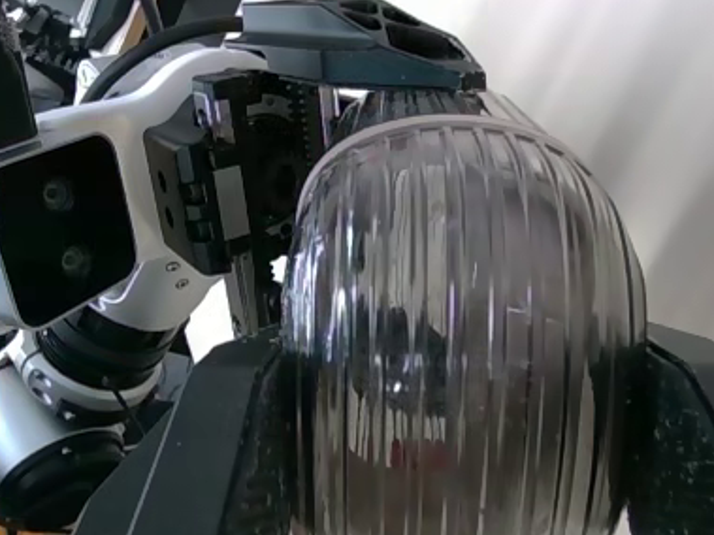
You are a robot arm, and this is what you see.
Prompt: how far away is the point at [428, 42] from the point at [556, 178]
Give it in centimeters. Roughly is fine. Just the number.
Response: 7

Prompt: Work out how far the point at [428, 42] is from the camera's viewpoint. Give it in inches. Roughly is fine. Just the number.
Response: 6

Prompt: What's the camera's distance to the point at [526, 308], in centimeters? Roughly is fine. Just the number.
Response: 8

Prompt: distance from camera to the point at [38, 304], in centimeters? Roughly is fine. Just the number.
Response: 18

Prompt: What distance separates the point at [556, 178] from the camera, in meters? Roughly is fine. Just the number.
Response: 0.09

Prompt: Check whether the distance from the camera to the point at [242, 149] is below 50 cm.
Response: yes

